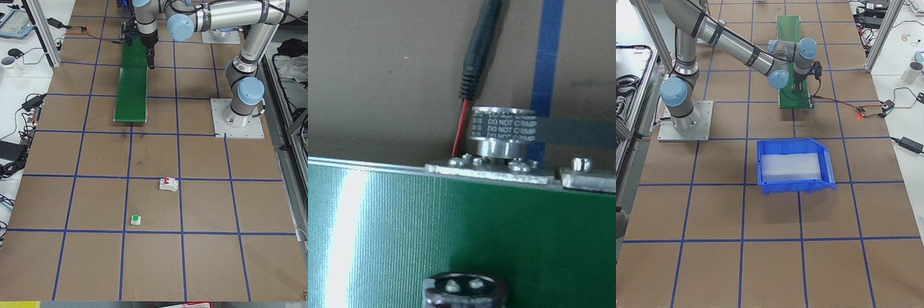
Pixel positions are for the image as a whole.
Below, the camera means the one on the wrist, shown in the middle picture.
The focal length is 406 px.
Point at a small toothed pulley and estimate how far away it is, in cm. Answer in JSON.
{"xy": [502, 134], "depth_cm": 16.9}
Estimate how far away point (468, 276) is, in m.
0.15
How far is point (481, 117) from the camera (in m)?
0.17
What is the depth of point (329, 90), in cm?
23.5
